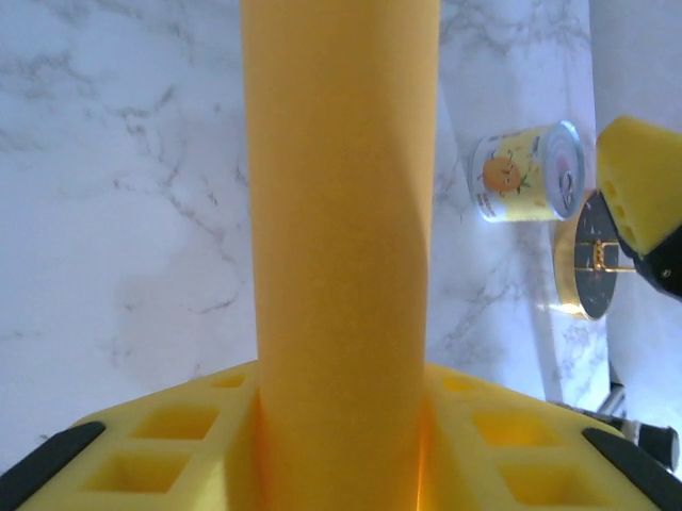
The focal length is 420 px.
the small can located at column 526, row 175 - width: 9.2 centimetres
